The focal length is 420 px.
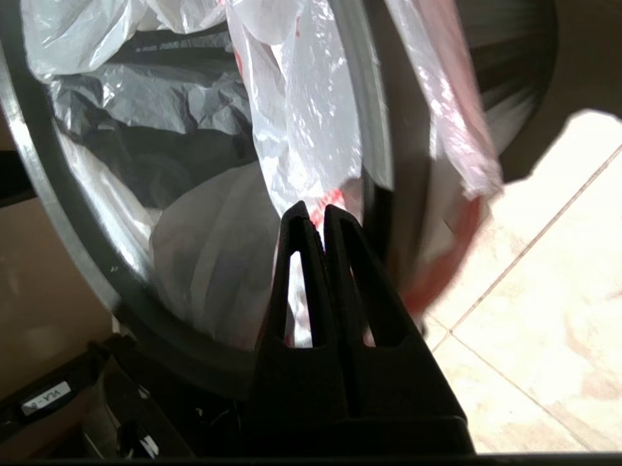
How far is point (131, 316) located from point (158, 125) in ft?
0.37

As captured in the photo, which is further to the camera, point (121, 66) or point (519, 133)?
point (519, 133)

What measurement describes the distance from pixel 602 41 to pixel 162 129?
29.6cm

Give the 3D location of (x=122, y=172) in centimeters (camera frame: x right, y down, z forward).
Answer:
(-11.1, -3.6, 24.2)

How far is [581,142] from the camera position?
0.32 meters

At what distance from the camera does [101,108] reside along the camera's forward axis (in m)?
0.24

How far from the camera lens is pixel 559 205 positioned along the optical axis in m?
0.34

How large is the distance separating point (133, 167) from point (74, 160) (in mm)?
37

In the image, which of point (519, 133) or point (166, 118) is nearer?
point (166, 118)

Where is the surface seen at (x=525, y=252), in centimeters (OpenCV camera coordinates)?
(18.7, 1.7, 37.5)

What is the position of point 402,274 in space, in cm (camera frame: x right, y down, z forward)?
(2.4, 1.1, 11.3)

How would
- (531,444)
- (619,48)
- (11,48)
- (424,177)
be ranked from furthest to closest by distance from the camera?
(531,444) > (619,48) > (11,48) > (424,177)

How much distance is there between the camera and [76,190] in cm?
24.6

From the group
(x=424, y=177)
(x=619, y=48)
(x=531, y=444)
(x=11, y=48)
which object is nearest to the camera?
(x=424, y=177)

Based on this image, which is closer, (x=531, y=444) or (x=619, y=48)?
(x=619, y=48)

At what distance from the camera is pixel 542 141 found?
33.5 centimetres

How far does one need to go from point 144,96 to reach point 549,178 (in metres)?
0.31

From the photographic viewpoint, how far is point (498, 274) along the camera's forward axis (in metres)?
0.40

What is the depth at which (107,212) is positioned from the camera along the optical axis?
245mm

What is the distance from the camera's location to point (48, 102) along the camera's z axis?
0.23m

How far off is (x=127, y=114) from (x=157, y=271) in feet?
0.32

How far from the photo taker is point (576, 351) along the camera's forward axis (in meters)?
0.38

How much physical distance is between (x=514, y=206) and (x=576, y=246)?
5.7 centimetres
